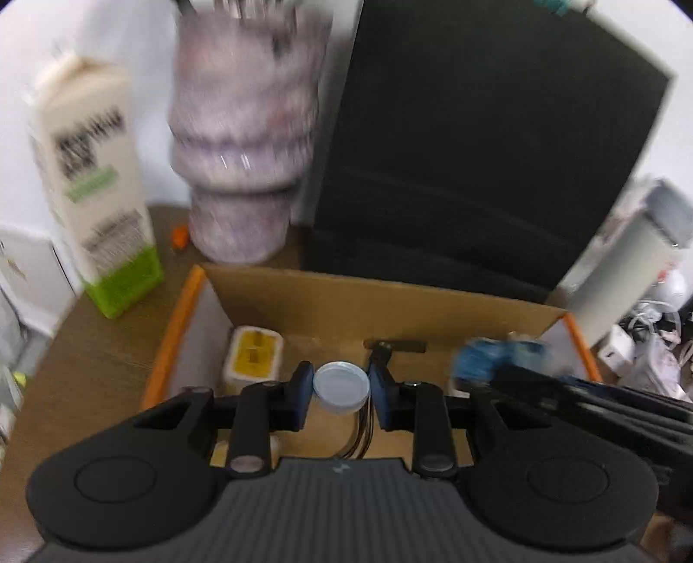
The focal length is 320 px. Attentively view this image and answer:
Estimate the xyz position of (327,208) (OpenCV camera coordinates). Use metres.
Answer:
(-0.013, -0.067, 0.260)

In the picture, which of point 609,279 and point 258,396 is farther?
point 609,279

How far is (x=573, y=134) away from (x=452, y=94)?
0.10 metres

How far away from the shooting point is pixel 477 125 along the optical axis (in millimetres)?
201

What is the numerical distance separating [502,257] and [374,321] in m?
0.14

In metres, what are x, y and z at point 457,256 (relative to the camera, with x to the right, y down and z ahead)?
(0.104, -0.031, 0.284)

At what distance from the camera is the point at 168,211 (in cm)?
35.1

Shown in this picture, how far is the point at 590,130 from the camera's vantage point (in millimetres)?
176

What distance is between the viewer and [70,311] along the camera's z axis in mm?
229

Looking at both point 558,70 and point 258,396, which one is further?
point 558,70

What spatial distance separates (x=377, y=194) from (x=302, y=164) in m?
0.06

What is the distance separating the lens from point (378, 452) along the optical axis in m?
0.21

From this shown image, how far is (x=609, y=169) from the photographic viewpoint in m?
0.19

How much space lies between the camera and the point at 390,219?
265mm

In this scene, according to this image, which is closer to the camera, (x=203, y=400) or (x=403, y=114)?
(x=203, y=400)

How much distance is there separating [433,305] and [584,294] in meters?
0.20

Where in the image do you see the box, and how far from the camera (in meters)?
(390, 309), 0.251 meters

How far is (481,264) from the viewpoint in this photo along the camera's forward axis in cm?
28.6
